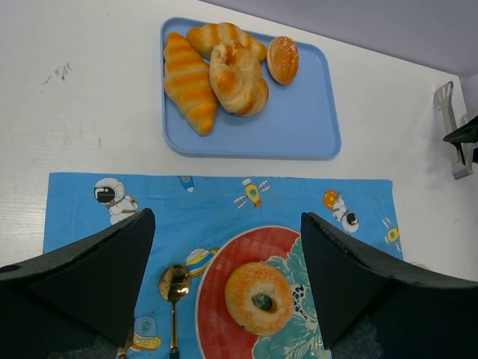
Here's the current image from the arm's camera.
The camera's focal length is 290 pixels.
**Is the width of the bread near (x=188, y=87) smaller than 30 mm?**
nope

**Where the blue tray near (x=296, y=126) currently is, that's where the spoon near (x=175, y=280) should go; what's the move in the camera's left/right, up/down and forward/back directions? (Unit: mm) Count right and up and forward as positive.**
176, 214, 142

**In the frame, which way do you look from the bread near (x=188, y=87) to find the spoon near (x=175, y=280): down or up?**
down

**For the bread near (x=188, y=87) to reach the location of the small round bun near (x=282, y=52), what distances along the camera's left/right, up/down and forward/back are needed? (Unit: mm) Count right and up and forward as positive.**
139, 82, 78

